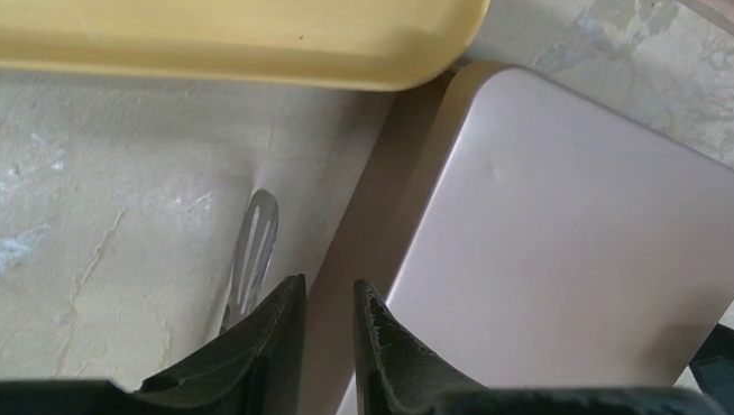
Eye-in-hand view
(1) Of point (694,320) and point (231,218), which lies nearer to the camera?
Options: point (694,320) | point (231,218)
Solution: point (231,218)
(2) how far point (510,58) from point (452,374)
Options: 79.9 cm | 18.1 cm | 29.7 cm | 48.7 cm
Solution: 18.1 cm
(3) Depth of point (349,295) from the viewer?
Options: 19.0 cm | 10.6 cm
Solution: 19.0 cm
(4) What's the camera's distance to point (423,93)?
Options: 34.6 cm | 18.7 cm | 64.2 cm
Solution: 18.7 cm
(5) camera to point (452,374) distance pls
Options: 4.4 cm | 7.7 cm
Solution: 7.7 cm
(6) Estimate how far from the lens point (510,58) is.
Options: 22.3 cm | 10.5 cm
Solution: 22.3 cm
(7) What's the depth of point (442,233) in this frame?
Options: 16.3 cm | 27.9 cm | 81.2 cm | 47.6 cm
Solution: 16.3 cm
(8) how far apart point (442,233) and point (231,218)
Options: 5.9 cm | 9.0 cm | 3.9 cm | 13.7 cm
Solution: 9.0 cm
